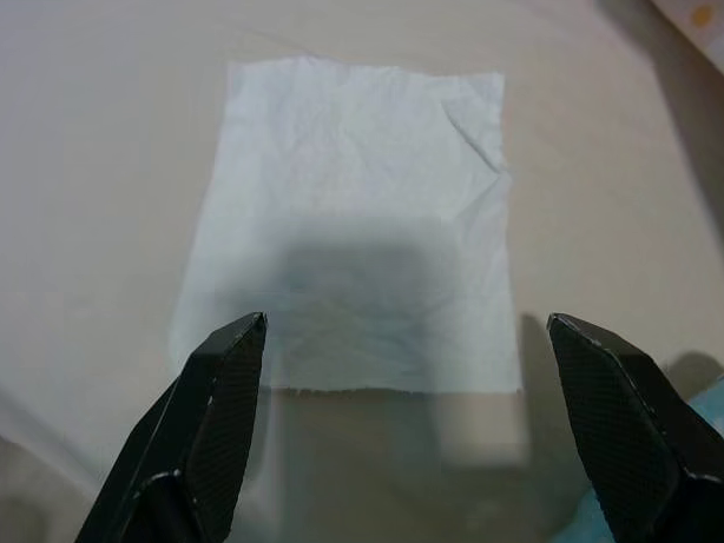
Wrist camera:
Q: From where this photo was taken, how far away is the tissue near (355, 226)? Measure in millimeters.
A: Around 143 millimeters.
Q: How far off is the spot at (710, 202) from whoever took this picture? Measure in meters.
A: Around 0.149 meters.
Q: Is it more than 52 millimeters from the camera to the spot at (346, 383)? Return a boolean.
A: True
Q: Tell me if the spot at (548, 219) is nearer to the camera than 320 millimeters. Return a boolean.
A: True
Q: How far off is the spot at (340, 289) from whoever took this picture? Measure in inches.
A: Around 5.3 inches.
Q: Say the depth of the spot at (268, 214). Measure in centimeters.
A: Around 14.6 centimeters.
